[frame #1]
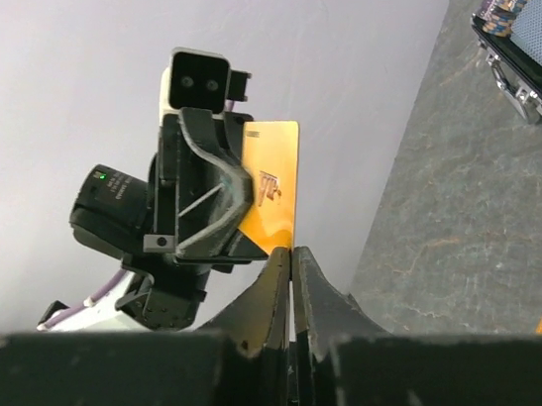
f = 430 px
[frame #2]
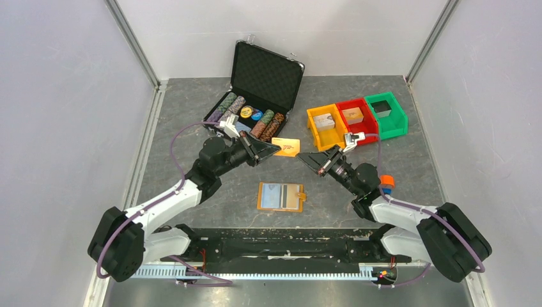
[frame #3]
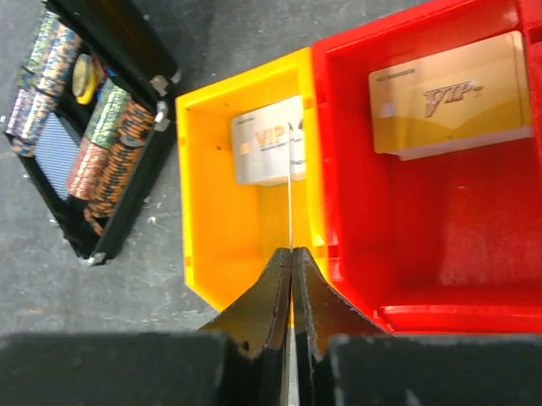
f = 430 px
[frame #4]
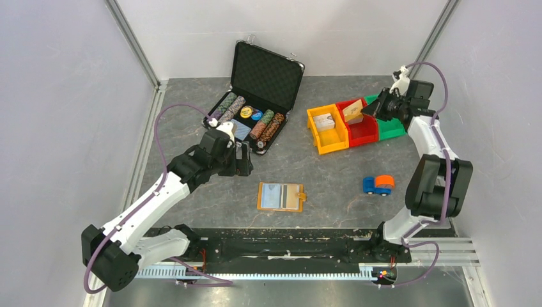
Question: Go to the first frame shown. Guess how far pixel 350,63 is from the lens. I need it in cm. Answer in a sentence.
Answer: The depth of pixel 350,63 is 77.7 centimeters.

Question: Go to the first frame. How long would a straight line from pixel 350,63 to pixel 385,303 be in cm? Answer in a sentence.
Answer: The 3D distance between pixel 350,63 and pixel 385,303 comes to 44.0 centimeters.

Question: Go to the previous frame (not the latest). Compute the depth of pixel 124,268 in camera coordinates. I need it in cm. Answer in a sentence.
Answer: Looking through the camera, pixel 124,268 is about 49.2 centimeters away.

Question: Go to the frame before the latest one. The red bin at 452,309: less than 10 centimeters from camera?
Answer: no

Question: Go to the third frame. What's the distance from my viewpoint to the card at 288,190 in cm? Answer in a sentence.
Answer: From the lens, the card at 288,190 is about 33.6 centimeters away.

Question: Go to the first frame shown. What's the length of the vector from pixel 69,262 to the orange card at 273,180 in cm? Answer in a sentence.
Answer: A string stretched from pixel 69,262 to the orange card at 273,180 would measure 72.9 centimeters.

